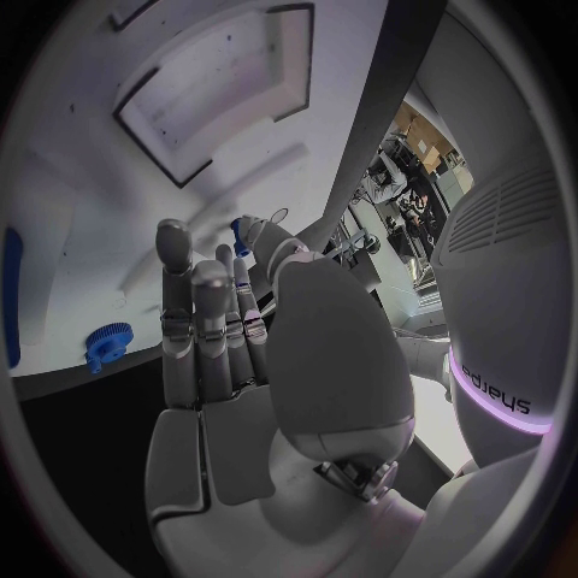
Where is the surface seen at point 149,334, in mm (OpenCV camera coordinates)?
(-215, 59, 199)

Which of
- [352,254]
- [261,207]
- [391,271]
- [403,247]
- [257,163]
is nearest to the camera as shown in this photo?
[257,163]

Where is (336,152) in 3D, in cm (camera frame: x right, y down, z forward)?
(4.9, -10.5, 13.1)

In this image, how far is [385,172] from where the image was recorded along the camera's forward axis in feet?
6.024

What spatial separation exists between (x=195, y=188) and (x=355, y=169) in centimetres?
20.5

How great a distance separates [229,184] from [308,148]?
0.214 feet

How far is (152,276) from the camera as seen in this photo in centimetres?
10.9

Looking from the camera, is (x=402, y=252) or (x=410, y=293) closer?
(x=402, y=252)

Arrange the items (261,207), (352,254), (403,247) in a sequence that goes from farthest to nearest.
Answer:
(403,247) → (352,254) → (261,207)

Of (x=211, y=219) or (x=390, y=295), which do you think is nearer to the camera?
(x=211, y=219)

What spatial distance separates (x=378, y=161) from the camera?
183.0 cm

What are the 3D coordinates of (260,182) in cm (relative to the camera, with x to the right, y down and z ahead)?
(-1.8, -6.0, 10.5)

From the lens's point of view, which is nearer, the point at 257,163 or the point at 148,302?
the point at 257,163

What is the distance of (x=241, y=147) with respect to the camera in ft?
0.259

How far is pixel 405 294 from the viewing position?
3173mm

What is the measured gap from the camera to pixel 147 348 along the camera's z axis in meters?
0.247

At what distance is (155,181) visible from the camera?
61 mm

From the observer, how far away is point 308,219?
0.786 ft

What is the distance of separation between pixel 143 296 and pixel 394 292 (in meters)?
4.026

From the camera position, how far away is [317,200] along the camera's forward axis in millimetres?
197

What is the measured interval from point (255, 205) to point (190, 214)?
0.051 m

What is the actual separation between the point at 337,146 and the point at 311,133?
44mm

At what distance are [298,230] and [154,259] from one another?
0.662 ft
